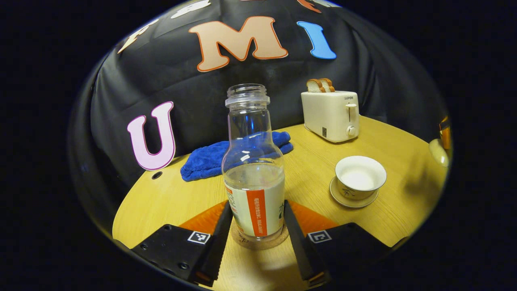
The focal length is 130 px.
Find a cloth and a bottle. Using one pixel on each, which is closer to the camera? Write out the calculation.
Cloth: pixel (202, 167), depth ≈ 32.3 cm
Bottle: pixel (252, 166), depth ≈ 9.6 cm
Compare the depths: 9.6 < 32.3
Answer: bottle
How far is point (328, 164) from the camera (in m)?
0.263
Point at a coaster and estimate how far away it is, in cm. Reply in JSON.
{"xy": [347, 202], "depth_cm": 14.5}
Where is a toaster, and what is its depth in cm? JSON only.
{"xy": [331, 107], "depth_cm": 28.9}
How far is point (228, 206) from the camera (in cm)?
12.0
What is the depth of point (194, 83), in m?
0.385
